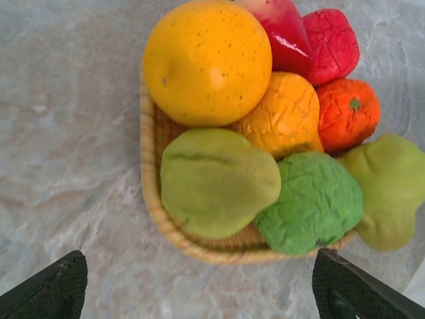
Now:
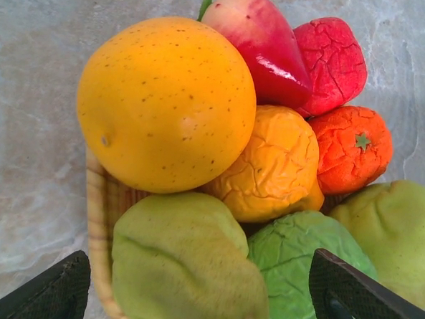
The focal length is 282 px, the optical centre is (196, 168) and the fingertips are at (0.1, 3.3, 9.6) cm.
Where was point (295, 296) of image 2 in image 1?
[299, 200]
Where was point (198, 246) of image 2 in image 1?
[231, 147]
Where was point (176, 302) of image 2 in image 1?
[218, 177]
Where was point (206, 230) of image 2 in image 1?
[236, 142]
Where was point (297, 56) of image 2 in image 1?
[303, 33]
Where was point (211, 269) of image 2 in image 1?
[242, 153]
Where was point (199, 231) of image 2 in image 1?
[231, 142]
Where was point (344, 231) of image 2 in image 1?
[338, 163]
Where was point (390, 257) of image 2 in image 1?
[375, 187]
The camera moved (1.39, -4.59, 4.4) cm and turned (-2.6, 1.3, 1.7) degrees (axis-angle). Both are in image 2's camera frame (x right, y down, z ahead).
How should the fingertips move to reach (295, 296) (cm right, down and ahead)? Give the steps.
In image 1: (299, 200)
Lens distortion: small
Corrected for the turn = (299, 200) rotated by (2.6, -1.3, -1.7) degrees = (292, 184)
Disparity in y = 184 - 296 = -112 px
Pixels from centre = 184 - 168 = 16 px
Depth = (focal length * move down - pixels from centre * move ahead) / disparity = (282 * (-4.59) - 16 * 4.4) / (-112) = (-1294.38 - 70.4) / (-112) = -1364.78 / (-112) = 12.2 cm
Right of the camera = (x - centre x) * depth / focal length = (295 - 196) * 12.2 / 282 = 4.3 cm
Down from the camera = (y - centre y) * depth / focal length = (296 - 168) * 12.2 / 282 = 5.5 cm
From the fingertips = (right, down, depth) - fingertips = (4.3, 5.5, 12.2) - (0.1, 3.3, 9.6) = (4.2, 2.2, 2.6) cm
Would closing now pinch that exact spot? no
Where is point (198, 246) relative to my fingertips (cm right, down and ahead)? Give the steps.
In image 1: (231, 147)
Lens distortion: small
Corrected for the turn = (231, 147) rotated by (2.6, -1.3, -1.7) degrees = (224, 133)
Disparity in y = 133 - 246 = -113 px
Pixels from centre = 133 - 168 = -35 px
Depth = (focal length * move down - pixels from centre * move ahead) / disparity = (282 * (-4.59) - (-35) * 4.4) / (-113) = (-1294.38 - (-154)) / (-113) = -1140.38 / (-113) = 10.1 cm
Right of the camera = (x - centre x) * depth / focal length = (198 - 196) * 10.1 / 282 = 0.1 cm
Down from the camera = (y - centre y) * depth / focal length = (246 - 168) * 10.1 / 282 = 2.8 cm
From the fingertips = (right, down, depth) - fingertips = (0.1, 2.8, 10.1) - (0.1, 3.3, 9.6) = (0.0, -0.5, 0.5) cm
Would closing now pinch that exact spot? maybe
